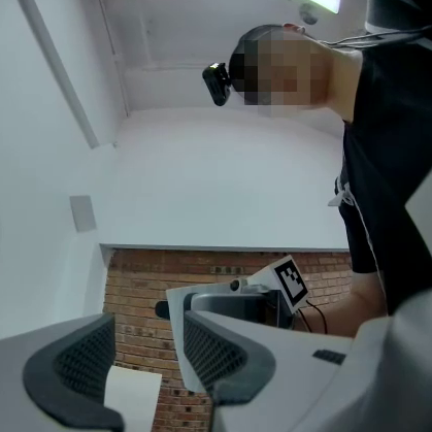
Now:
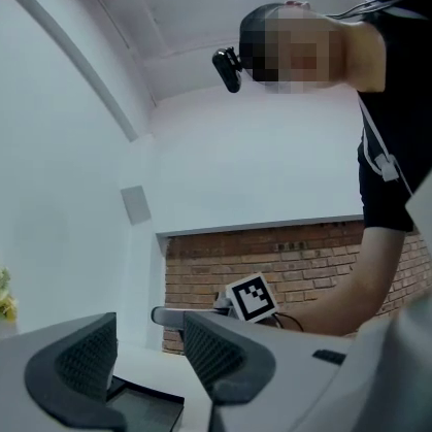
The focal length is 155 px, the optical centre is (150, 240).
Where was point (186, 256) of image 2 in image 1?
[127, 268]
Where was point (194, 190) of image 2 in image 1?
[142, 206]
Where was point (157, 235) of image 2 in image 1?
[101, 245]
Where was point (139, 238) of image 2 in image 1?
[81, 247]
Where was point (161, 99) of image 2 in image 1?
[135, 110]
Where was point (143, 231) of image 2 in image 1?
[86, 240]
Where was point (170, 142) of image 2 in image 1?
[131, 155]
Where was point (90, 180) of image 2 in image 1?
[37, 185]
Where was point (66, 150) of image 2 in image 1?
[17, 152]
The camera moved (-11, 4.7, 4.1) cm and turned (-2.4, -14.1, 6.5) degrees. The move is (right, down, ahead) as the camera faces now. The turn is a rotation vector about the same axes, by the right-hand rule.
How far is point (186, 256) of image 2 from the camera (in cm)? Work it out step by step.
In image 1: (127, 268)
Lens distortion: small
With the camera's turn undone = (127, 268) rotated by (2.4, 14.1, -6.5) degrees = (168, 261)
Disparity in x = 168 - 186 = -18 px
Pixels from centre = 168 - 150 = 18 px
Depth = (focal length * move right - pixels from centre * move ahead) / disparity = (155 * (-11) - 18 * 4.1) / (-18) = (-1705 - 73.8) / (-18) = -1778.8 / (-18) = 98.8 cm
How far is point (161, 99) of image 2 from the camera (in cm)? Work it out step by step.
In image 1: (135, 110)
Lens distortion: too large to triangulate
Depth ~ 144.7 cm
